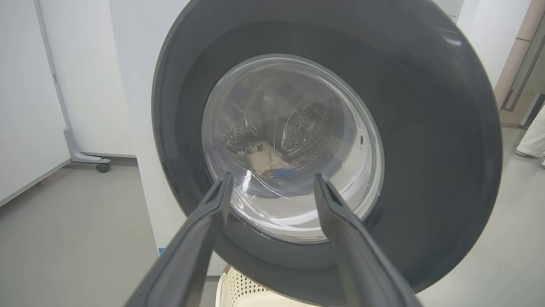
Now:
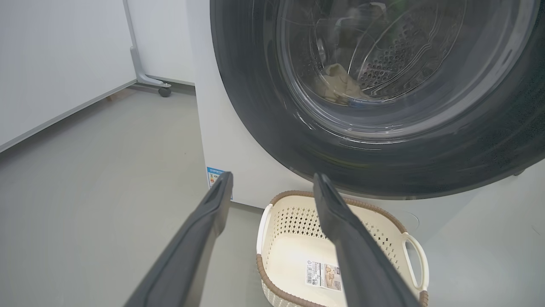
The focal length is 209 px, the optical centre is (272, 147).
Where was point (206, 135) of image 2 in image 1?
[156, 220]
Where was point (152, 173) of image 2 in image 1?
[98, 262]
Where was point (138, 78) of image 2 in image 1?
[72, 157]
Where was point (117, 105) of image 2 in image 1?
[49, 189]
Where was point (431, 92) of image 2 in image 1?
[327, 161]
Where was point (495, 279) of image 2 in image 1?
hidden
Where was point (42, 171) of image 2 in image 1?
out of view
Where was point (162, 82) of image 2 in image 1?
[100, 157]
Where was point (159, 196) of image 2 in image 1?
[109, 287]
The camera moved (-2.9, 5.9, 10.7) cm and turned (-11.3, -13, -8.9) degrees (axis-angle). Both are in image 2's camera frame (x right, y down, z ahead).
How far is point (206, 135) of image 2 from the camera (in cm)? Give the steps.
Match in image 1: (156, 220)
Lens distortion: small
With the camera's turn undone = (156, 220) rotated by (11.3, 13, 8.9) degrees = (210, 159)
Disparity in y = 159 − 135 = 24 px
Pixels from centre = 159 − 147 = 12 px
Depth = (focal length × move down − pixels from centre × move ahead) ÷ disparity = (209 × 5.9 − 12 × 10.7) ÷ 24 = (1233.1 − 128.4) ÷ 24 = 1104.7 ÷ 24 = 46.0 cm
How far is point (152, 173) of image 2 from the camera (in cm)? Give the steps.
Match in image 1: (98, 262)
Lens distortion: too large to triangulate
Depth ≈ 68.2 cm
